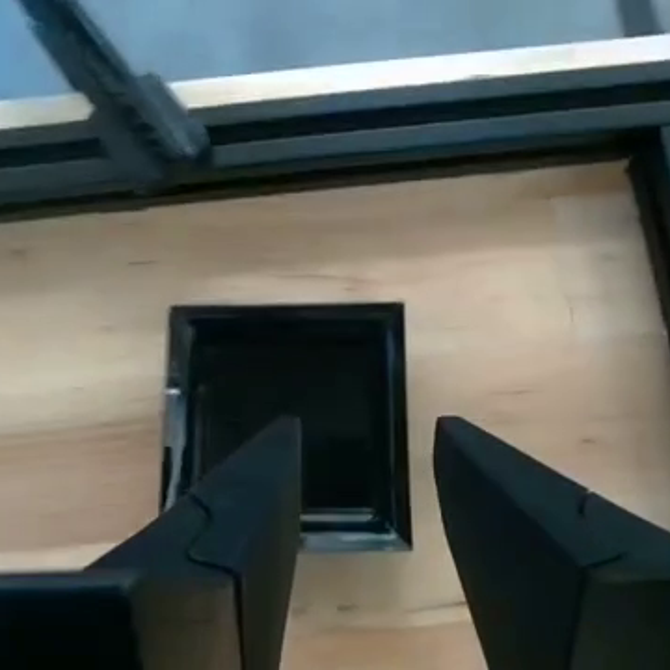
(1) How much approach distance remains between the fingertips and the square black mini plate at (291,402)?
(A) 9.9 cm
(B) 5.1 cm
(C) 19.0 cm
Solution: (B) 5.1 cm
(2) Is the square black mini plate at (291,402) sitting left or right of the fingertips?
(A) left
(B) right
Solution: (A) left
